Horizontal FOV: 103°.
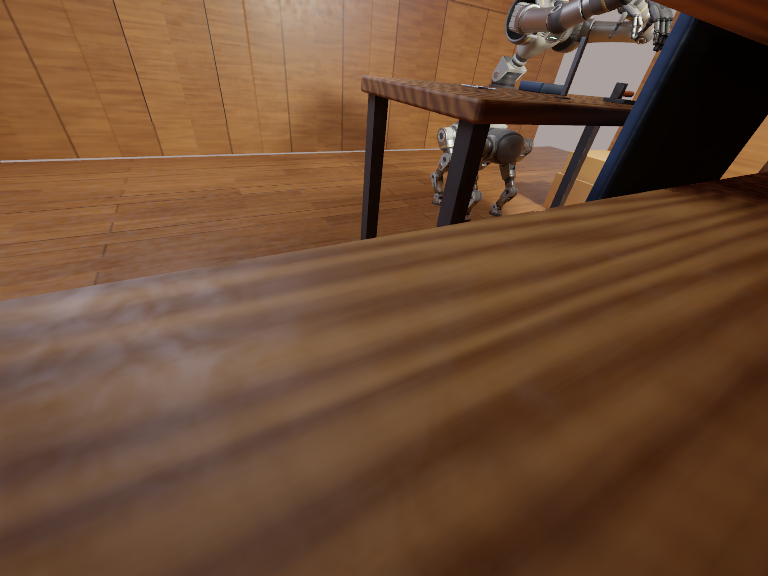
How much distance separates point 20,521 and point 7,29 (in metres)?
3.348

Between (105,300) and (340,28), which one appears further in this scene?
(340,28)

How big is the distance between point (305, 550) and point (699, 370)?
33.1 centimetres

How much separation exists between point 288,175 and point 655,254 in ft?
8.533

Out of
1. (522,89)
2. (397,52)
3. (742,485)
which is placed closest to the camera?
(742,485)

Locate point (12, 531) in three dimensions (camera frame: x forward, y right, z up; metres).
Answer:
(0.137, -0.167, -0.110)

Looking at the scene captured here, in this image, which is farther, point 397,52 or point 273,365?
point 397,52

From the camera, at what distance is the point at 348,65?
9.687ft

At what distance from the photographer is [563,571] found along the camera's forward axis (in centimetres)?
14.4

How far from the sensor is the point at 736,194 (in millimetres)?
767

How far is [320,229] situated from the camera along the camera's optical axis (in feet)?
6.008

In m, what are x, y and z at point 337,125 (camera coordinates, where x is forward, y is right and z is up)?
(3.215, -0.492, 1.718)

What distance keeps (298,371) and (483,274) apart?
0.231 metres

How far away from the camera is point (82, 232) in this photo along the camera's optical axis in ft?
5.105

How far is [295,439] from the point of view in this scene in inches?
7.12

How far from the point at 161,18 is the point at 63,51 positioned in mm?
683

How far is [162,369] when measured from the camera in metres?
0.210

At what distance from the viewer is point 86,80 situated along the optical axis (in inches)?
86.90

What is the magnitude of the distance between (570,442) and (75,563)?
26.2 cm

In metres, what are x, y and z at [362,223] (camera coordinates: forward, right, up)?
(1.370, -0.097, 0.291)

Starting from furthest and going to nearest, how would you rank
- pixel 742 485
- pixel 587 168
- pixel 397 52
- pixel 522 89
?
pixel 397 52 → pixel 587 168 → pixel 522 89 → pixel 742 485

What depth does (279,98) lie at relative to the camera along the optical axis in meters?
2.833

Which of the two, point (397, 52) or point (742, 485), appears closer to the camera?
point (742, 485)
